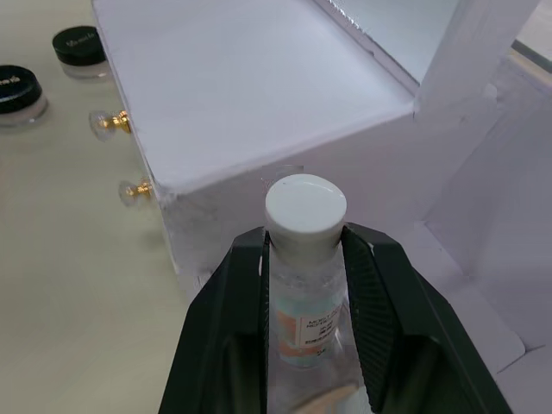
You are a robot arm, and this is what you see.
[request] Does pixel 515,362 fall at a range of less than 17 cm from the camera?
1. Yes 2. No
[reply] 2
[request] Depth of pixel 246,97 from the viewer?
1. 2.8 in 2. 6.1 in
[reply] 2
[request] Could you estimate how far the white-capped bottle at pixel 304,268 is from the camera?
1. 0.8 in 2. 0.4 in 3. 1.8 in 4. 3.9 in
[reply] 4
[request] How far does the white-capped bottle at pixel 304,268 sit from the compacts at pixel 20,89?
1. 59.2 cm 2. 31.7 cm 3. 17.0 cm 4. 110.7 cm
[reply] 2
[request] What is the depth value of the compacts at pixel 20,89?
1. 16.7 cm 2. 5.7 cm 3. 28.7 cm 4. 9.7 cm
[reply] 3
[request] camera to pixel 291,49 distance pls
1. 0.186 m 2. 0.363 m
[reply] 1
